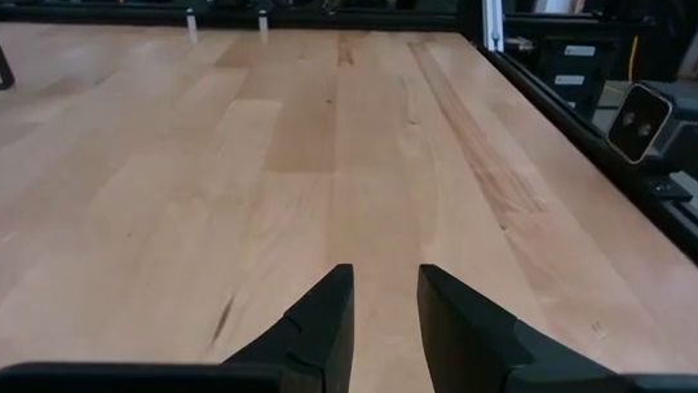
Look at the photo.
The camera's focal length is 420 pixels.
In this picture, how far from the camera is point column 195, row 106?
37.4 centimetres.
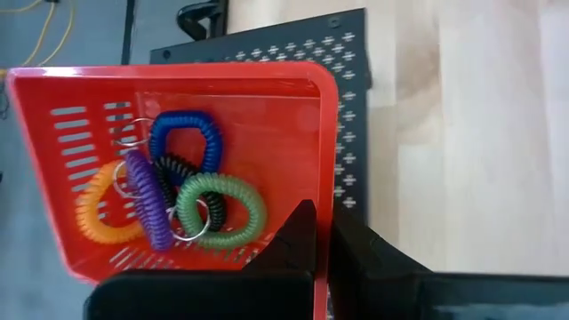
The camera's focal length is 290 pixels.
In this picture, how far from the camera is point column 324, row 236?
8.8 centimetres.
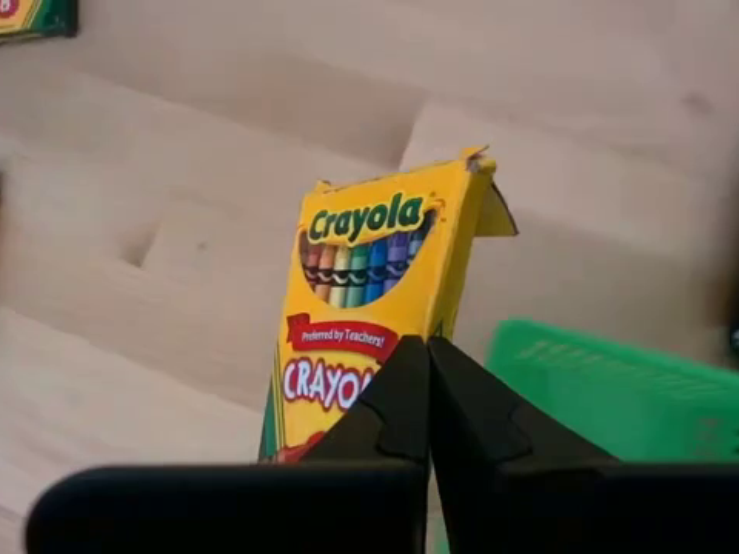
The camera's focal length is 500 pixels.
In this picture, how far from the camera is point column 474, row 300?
25.5 centimetres.
